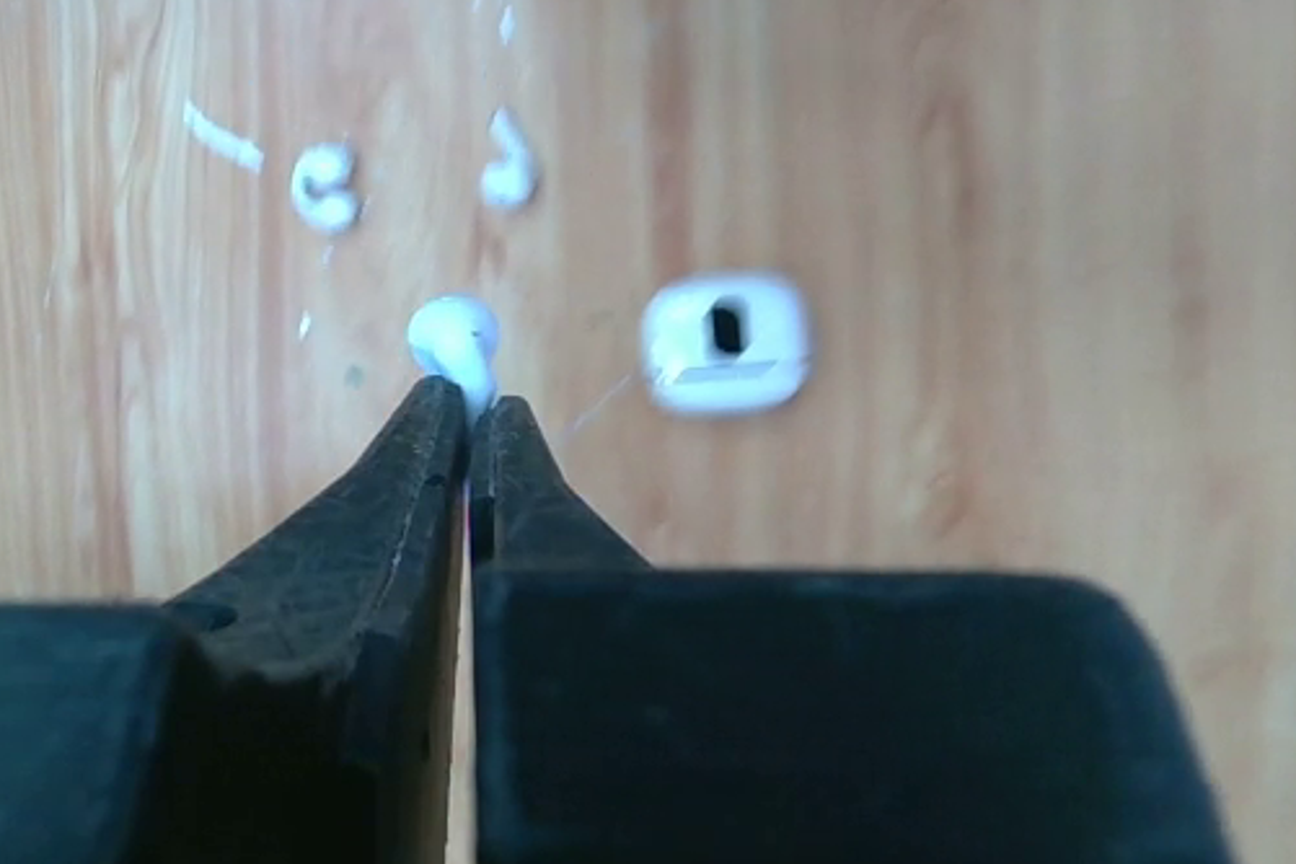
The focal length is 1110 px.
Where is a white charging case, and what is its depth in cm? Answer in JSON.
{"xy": [723, 319], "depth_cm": 36.1}
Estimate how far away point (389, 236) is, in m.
0.389
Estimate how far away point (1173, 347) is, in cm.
37.6
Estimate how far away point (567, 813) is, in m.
0.030
